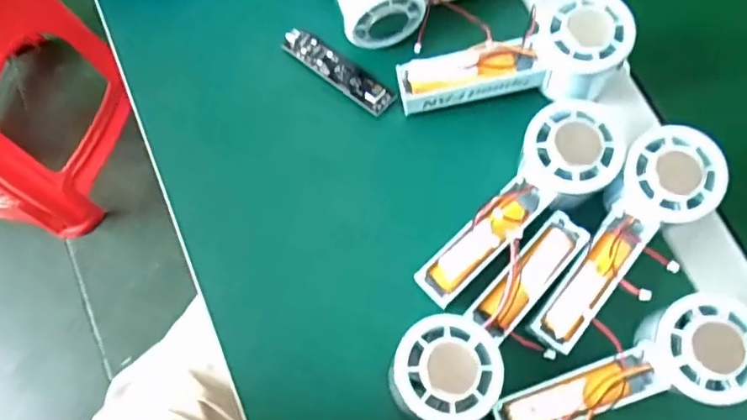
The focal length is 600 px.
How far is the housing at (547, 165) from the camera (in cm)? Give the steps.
Edges: (425, 294), (608, 112)
Physical size ≈ 16.0 cm
Apparent size = √((608 - 425)² + (294 - 112)²) = 258 px
Distance = focal length × physical size / apparent size = 600 × 16.0 / 258 = 37.2 cm
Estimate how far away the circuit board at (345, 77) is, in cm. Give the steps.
Edges: (286, 32), (388, 107)
Physical size ≈ 9.2 cm
Apparent size = √((388 - 286)² + (107 - 32)²) = 127 px
Distance = focal length × physical size / apparent size = 600 × 9.2 / 127 = 43.5 cm
